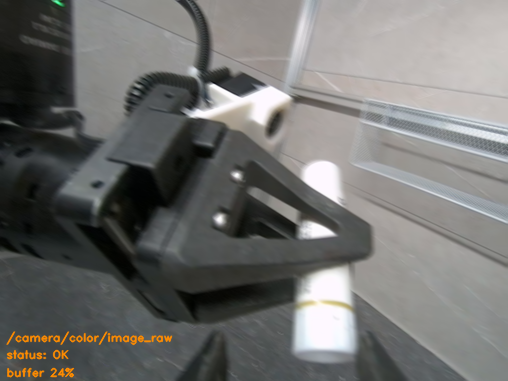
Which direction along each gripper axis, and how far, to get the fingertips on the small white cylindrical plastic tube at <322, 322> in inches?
Right by 0.5 inches, up by 0.1 inches, forward by 0.2 inches
